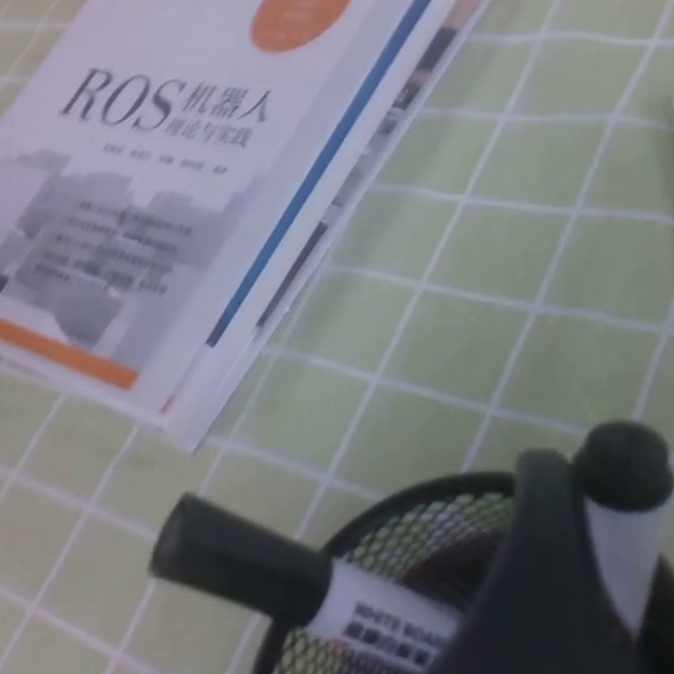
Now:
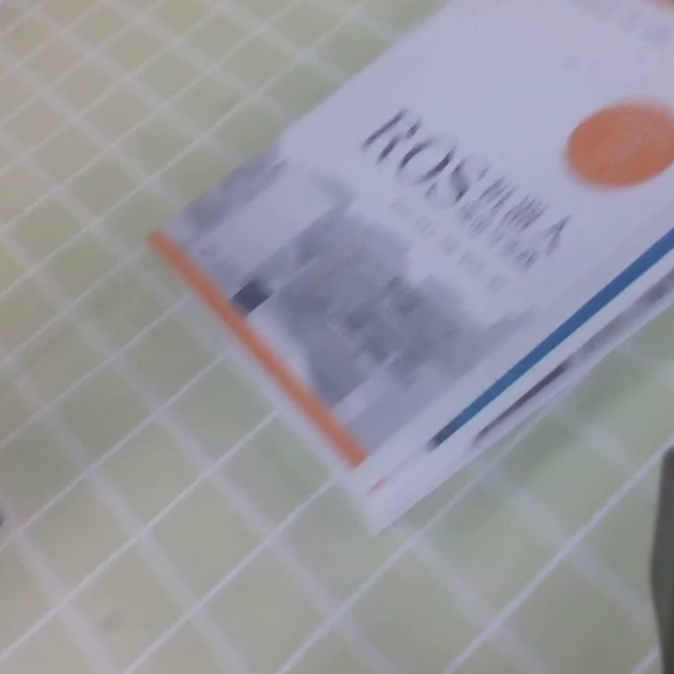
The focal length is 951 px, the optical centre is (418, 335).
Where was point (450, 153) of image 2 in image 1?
[146, 86]
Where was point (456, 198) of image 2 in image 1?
[163, 118]
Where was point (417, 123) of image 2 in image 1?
[108, 77]
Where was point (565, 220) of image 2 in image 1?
[268, 92]
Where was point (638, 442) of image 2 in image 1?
[410, 261]
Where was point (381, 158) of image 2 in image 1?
[82, 117]
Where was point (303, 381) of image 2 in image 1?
[57, 337]
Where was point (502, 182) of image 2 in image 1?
[201, 86]
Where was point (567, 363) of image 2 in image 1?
[325, 222]
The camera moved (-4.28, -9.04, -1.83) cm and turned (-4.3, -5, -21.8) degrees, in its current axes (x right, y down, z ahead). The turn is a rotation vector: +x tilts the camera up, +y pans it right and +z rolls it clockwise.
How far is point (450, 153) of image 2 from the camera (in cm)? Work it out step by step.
Same point in image 1: (146, 86)
Lens distortion: small
With the camera's turn undone = (146, 86) rotated by (4.3, 5, 21.8) degrees = (351, -55)
Disparity in y = -55 - 153 = -208 px
Pixels from centre = -55 - 335 = -390 px
Depth = (focal length * move down - pixels from centre * move ahead) / disparity = (951 * (-9.04) - (-390) * (-1.83)) / (-208) = (-8597.04 - 713.7) / (-208) = -9310.74 / (-208) = 44.8 cm
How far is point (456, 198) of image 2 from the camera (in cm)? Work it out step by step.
Same point in image 1: (163, 118)
Lens distortion: small
With the camera's turn undone = (163, 118) rotated by (4.3, 5, 21.8) degrees = (356, -18)
Disparity in y = -18 - 198 = -216 px
Pixels from centre = -18 - 335 = -353 px
Depth = (focal length * move down - pixels from centre * move ahead) / disparity = (951 * (-9.04) - (-353) * (-1.83)) / (-216) = (-8597.04 - 645.99) / (-216) = -9243.03 / (-216) = 42.8 cm
